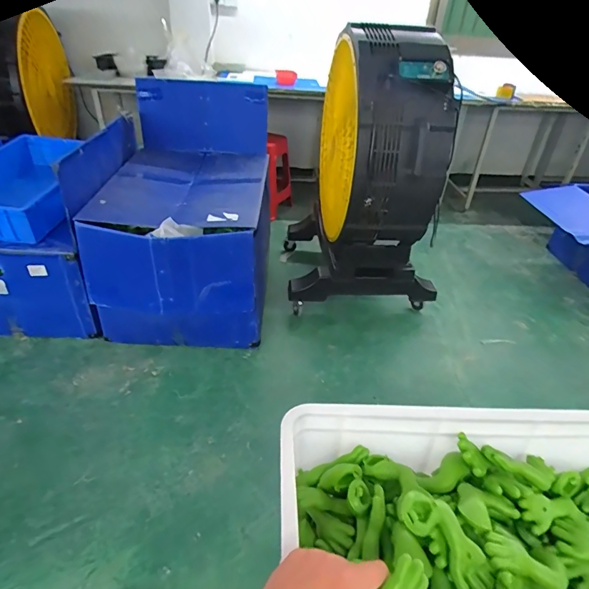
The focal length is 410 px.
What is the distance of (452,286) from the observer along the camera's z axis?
2.177 m

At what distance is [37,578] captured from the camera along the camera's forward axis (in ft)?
3.332

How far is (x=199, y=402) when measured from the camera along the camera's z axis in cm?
146.7

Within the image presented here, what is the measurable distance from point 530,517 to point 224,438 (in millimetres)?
1009

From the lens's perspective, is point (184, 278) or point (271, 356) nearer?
point (184, 278)

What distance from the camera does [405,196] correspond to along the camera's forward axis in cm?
152.0

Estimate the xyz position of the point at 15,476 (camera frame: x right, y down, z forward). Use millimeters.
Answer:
(-840, 548, 1236)

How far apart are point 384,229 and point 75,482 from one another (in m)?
1.365

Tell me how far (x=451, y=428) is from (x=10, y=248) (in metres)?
1.601

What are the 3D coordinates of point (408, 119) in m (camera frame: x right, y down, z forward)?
(0.378, -0.582, 1.362)

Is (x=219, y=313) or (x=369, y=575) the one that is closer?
(x=369, y=575)

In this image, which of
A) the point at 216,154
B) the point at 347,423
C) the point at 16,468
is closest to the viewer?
the point at 347,423

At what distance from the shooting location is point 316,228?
238.2 cm

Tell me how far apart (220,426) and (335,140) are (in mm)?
1257

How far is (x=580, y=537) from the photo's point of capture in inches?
20.80

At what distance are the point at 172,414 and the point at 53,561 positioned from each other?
1.652ft

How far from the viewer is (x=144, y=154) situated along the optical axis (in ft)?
7.170

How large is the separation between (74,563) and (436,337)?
1.557 metres

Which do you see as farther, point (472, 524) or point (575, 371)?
point (575, 371)

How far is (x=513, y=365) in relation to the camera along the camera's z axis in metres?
1.733

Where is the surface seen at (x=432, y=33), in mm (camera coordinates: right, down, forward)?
(522, -989, 1558)

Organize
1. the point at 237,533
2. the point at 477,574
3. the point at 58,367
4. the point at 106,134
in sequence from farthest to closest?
the point at 106,134, the point at 58,367, the point at 237,533, the point at 477,574

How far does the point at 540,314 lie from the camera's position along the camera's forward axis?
2.044 meters
